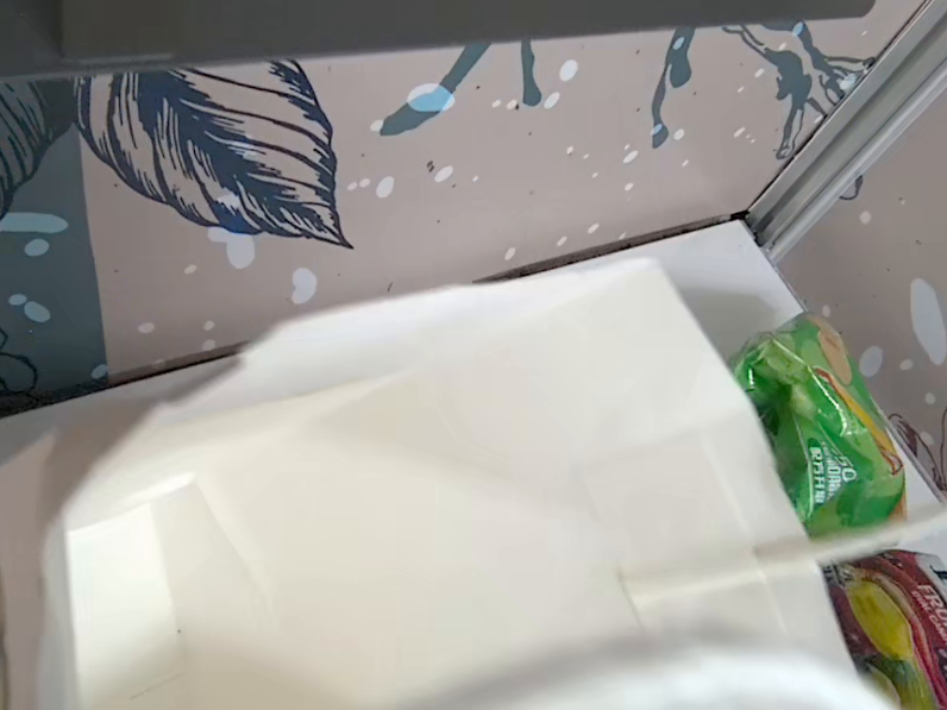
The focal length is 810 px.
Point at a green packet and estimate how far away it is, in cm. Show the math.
Pixel: (833, 451)
Opposite edges: (776, 329), (867, 526)
Size in pixels = √((867 − 776)² + (526 − 329)²) = 217 px
Real size ≈ 12.6 cm
Distance from the camera = focal length × real size ÷ size in pixels = 810 × 12.6 ÷ 217 = 47.0 cm
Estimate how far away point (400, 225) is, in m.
0.488
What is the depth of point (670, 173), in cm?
60.4
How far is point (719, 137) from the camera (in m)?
0.599
